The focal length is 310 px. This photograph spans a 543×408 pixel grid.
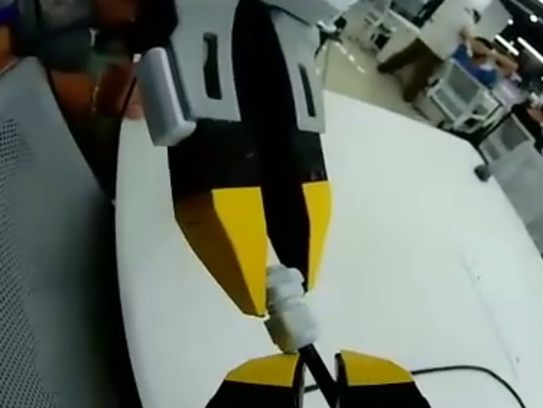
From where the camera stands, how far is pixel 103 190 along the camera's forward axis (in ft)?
1.06

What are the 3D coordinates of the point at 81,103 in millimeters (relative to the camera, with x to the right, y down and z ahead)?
(-268, -137, 349)

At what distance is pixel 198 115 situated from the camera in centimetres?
8.5

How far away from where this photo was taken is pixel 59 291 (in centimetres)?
21.5

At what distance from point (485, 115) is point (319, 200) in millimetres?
3598

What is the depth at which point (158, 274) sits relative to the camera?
0.912ft

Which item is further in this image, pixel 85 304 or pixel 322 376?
pixel 85 304

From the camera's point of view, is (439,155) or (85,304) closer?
(85,304)

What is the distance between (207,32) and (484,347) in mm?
575

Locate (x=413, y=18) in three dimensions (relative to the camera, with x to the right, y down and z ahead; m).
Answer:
(2.466, -3.402, 4.344)

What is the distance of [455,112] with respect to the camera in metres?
2.37

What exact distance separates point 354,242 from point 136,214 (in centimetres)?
28.7

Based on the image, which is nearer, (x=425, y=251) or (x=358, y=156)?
(x=425, y=251)

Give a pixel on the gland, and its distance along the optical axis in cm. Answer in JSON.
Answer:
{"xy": [283, 308], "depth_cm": 10.5}

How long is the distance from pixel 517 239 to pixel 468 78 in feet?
7.14

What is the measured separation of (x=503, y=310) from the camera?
0.47 m

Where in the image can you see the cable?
[322, 385]

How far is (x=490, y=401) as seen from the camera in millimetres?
320

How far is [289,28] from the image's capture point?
0.382ft
